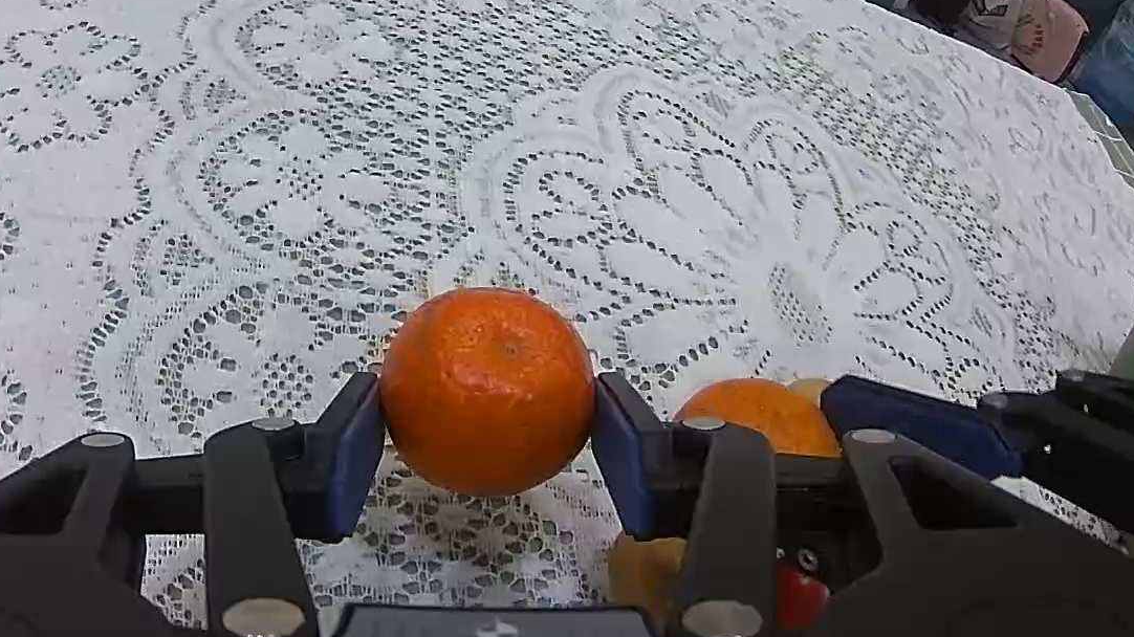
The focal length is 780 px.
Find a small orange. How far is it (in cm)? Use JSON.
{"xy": [488, 388], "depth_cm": 13.4}
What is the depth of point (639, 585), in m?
0.157
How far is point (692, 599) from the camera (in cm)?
6.3
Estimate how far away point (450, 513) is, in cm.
18.3
